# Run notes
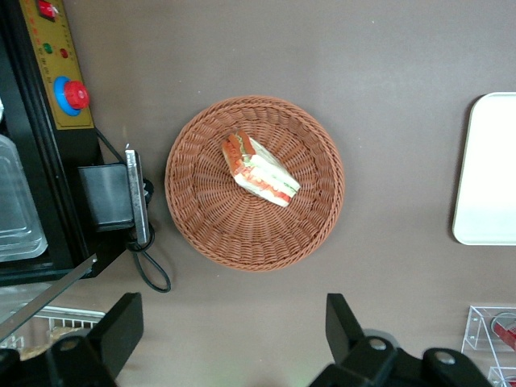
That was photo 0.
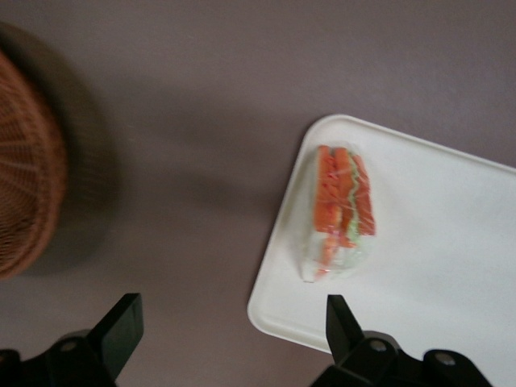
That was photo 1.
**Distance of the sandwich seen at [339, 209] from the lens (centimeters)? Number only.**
27.9

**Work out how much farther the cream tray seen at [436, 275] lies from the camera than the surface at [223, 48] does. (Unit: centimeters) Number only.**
4.6

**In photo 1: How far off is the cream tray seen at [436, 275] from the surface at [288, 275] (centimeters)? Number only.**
16.3

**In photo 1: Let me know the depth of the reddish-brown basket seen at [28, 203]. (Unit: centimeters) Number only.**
35.4

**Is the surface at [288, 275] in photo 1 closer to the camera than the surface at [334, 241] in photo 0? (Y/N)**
Y

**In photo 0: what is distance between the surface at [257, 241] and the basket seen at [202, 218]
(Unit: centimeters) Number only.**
10.8

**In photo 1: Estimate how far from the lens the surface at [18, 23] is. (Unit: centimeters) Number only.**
30.9

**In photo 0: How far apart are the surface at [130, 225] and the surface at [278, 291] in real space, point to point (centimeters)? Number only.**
30.5

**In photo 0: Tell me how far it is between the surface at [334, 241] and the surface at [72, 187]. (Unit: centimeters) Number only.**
44.6

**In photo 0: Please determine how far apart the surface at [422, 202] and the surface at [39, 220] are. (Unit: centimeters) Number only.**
61.1

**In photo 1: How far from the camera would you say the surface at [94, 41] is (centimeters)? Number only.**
30.6

